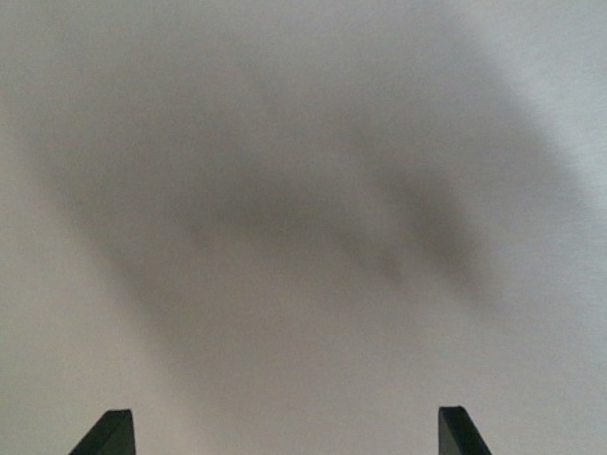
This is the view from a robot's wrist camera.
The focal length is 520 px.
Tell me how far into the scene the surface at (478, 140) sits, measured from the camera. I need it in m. 0.154
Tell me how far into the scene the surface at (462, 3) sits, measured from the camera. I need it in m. 0.150
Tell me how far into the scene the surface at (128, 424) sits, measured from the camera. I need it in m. 0.147
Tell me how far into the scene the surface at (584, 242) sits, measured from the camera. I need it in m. 0.148
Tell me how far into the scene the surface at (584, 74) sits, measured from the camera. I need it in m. 0.142
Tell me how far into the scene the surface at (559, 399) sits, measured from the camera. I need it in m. 0.156
